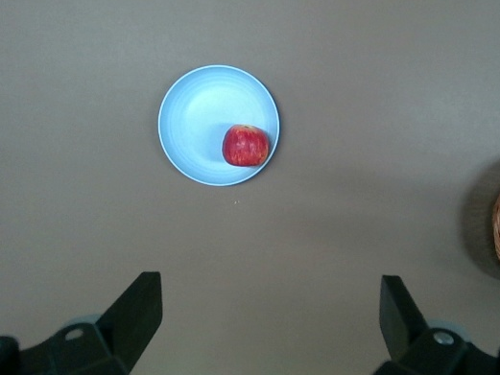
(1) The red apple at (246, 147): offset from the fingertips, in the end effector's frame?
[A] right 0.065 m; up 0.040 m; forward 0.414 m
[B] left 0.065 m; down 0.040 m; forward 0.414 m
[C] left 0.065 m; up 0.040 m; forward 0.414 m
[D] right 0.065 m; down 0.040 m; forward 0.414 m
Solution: [C]
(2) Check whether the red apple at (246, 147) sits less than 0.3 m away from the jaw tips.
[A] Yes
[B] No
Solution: [B]
